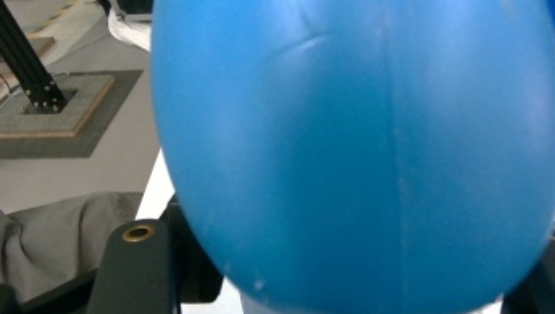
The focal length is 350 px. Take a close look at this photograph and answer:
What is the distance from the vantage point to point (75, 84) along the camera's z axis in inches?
62.89

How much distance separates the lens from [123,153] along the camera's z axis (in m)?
1.28

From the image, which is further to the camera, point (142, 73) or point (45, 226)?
point (142, 73)

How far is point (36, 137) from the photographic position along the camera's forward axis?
1.39m

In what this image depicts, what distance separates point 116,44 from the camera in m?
1.92

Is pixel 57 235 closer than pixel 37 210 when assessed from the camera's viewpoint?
Yes

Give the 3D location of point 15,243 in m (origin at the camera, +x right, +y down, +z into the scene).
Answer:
(-0.255, 0.085, 0.350)

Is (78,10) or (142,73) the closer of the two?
(142,73)

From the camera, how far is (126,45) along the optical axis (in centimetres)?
188.5

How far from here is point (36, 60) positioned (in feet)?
4.56

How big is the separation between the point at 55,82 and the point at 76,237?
54.86 inches

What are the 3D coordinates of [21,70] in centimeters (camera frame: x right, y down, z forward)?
(-97.6, -33.4, 136.0)

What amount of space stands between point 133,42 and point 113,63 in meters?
0.19

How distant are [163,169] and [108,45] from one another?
6.219 feet

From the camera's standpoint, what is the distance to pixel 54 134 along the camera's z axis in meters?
1.37

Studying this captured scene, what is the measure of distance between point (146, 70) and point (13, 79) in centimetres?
61.3

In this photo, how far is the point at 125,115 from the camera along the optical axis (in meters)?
1.44

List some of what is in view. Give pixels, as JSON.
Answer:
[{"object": "bottle", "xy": [354, 132]}]
